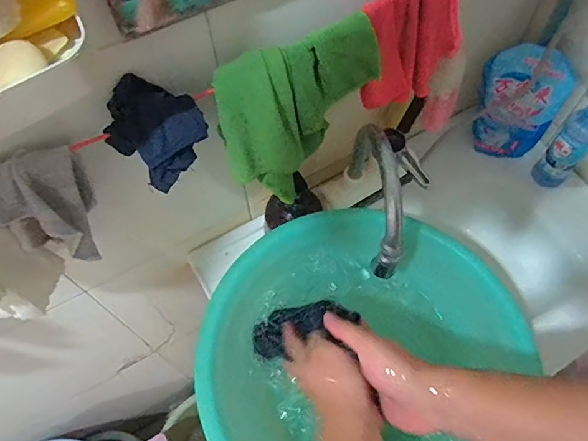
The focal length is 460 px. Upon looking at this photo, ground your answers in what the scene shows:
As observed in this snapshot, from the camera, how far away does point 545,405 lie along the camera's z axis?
1.159ft

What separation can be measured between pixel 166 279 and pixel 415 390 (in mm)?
423

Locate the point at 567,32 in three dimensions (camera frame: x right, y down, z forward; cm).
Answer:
(38.7, -26.7, 64.5)

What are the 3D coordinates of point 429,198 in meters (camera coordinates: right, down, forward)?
(0.233, -0.038, 0.783)

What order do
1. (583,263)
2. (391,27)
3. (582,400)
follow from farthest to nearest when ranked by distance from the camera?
(583,263) → (391,27) → (582,400)

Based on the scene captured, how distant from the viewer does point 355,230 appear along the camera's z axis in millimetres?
593

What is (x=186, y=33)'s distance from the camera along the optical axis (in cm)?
40.3

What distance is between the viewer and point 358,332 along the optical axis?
435 mm

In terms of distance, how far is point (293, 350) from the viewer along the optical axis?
497 millimetres

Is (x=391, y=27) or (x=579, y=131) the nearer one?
(x=391, y=27)

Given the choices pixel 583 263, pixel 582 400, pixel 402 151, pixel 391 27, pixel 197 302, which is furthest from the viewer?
pixel 197 302

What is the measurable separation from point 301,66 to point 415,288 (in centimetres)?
33.3

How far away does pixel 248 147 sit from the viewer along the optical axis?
1.456 feet

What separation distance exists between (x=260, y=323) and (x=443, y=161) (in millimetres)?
431

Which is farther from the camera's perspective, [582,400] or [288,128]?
[288,128]

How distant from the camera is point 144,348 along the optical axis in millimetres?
846

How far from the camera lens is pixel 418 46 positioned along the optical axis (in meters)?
0.480

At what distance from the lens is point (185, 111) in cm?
38.4

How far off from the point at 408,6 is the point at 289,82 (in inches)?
5.44

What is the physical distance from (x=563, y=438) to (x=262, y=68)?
0.379 metres

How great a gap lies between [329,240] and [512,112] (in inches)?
14.10

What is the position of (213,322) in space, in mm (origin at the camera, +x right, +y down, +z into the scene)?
(-90, 115, 511)

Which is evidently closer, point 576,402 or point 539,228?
point 576,402
